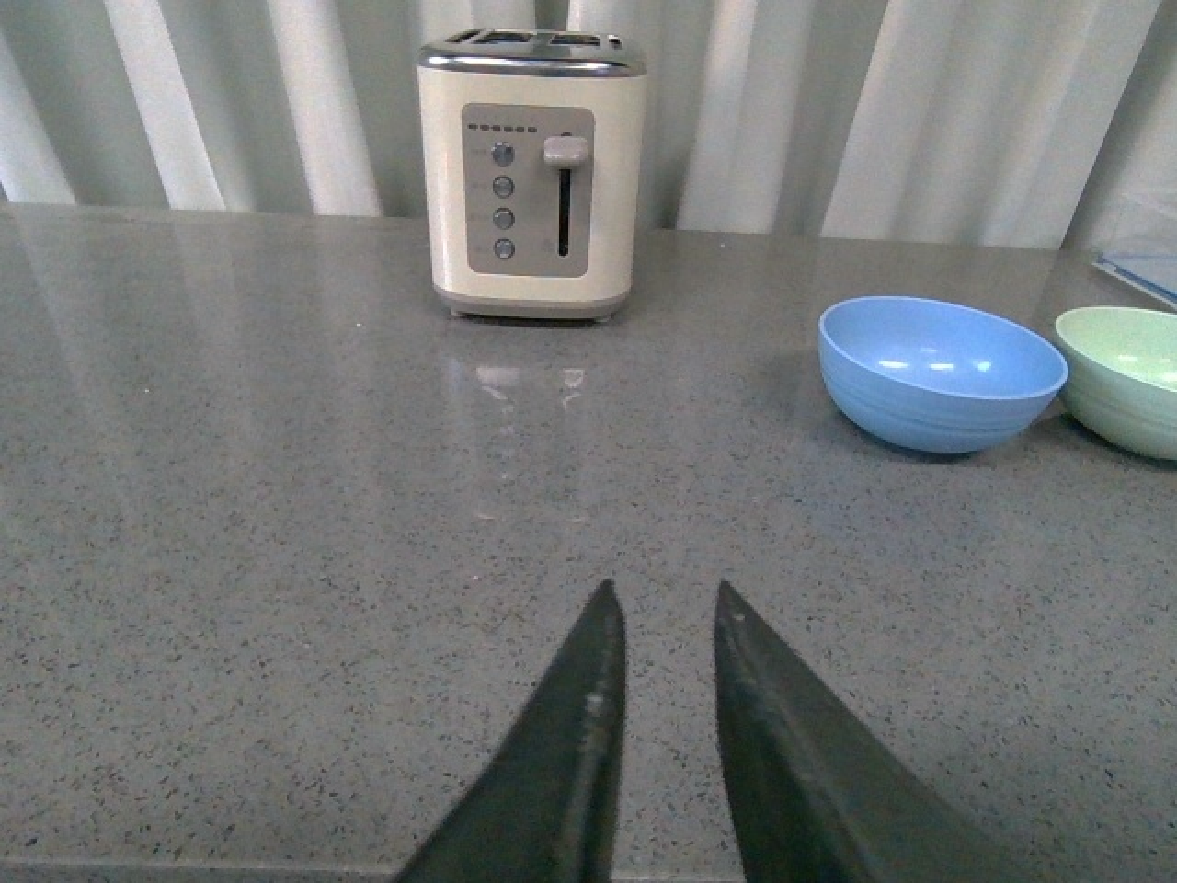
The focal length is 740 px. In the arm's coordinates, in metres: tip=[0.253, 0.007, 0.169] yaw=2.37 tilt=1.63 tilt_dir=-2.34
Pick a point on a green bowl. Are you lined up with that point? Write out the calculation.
Green bowl: pixel (1126, 379)
Going straight down, the gripper lands: below the image
Error right in the image ≈ 0.283 m
Error up in the image ≈ 0.287 m
Image right, in the arm's axes = (cos(yaw), sin(yaw)) = (cos(2.37), sin(2.37)) = (-0.717, 0.697)
Image up, in the arm's axes = (-sin(yaw), cos(yaw)) = (-0.697, -0.717)
Move = error right * image right + error up * image up = 0.283 * (-0.717, 0.697) + 0.287 * (-0.697, -0.717) = (-0.403, -0.009) m
Target = tip + move = (0.253, 0.007) + (-0.403, -0.009) = (-0.150, -0.002) m
Distance to move = sqrt((-0.403)^2 + (-0.009)^2) = 0.403 m
Lined up (within 0.02 m)? 0.403 >= 0.02, so no
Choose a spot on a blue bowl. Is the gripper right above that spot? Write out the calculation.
Blue bowl: pixel (940, 372)
Going straight down, the gripper lands: below the image
Error right in the image ≈ 0.219 m
Error up in the image ≈ 0.360 m
Image right, in the arm's axes = (cos(yaw), sin(yaw)) = (cos(2.37), sin(2.37)) = (-0.717, 0.697)
Image up, in the arm's axes = (-sin(yaw), cos(yaw)) = (-0.697, -0.717)
Move = error right * image right + error up * image up = 0.219 * (-0.717, 0.697) + 0.360 * (-0.697, -0.717) = (-0.408, -0.105) m
Target = tip + move = (0.253, 0.007) + (-0.408, -0.105) = (-0.155, -0.098) m
Distance to move = sqrt((-0.408)^2 + (-0.105)^2) = 0.421 m
Lined up (within 0.02 m)? 0.421 >= 0.02, so no
